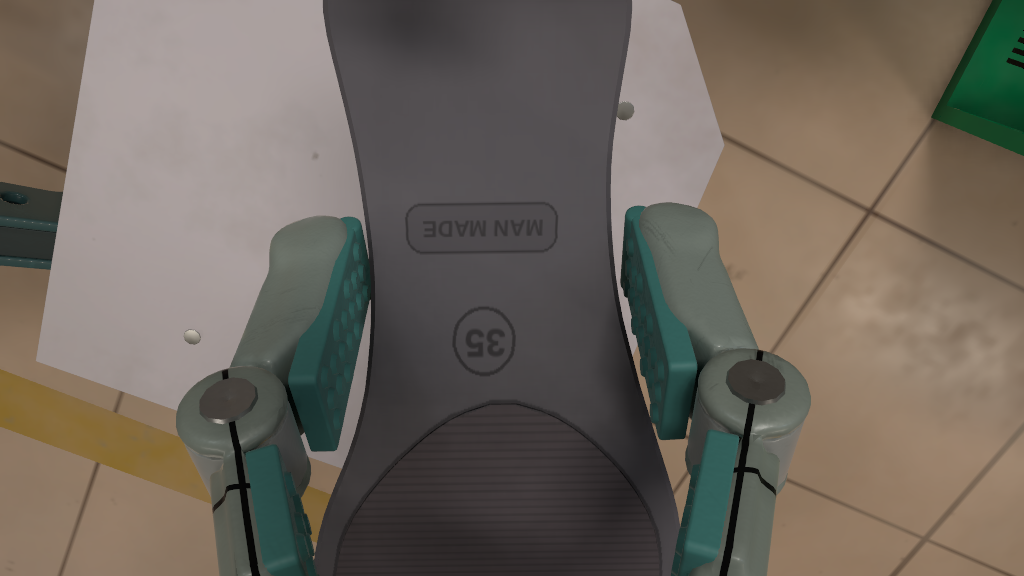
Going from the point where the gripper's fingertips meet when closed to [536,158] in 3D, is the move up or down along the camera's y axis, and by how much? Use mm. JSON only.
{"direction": "up", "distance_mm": 19}

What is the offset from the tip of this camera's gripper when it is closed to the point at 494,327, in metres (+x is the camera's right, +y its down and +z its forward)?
(0.000, 0.006, 0.000)

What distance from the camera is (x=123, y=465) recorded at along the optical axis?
978 mm

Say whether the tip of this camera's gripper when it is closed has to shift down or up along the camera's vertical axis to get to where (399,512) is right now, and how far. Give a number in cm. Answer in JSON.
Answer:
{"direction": "down", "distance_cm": 3.5}

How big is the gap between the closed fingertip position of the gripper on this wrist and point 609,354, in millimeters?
20

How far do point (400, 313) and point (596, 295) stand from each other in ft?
0.098

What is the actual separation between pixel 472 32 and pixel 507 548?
79 mm

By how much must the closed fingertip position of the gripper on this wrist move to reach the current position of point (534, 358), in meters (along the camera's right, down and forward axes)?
(0.006, 0.011, 0.000)

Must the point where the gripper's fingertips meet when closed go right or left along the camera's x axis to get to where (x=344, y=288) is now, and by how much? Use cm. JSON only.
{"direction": "left", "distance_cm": 2.1}

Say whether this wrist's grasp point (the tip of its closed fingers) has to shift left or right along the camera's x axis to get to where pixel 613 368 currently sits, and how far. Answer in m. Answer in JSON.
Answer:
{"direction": "right", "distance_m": 0.018}

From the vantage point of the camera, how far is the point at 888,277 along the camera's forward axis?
34.62 inches

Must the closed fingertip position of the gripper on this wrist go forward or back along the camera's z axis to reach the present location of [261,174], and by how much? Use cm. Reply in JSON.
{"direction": "forward", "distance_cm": 21.9}

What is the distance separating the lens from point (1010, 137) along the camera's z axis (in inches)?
26.94

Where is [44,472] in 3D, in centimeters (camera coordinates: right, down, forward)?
(-57.9, 22.8, 98.3)

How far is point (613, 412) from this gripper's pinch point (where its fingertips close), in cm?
2.6

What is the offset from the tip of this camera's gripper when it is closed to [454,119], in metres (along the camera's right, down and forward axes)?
(-0.006, -0.025, -0.002)

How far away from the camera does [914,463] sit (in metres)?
0.979

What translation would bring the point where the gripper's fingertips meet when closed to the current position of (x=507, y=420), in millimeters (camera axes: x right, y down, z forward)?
(2, 20, 0)

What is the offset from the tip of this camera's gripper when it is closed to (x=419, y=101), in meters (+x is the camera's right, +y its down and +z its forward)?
(-0.011, -0.027, -0.003)

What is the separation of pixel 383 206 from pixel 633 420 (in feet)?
0.164
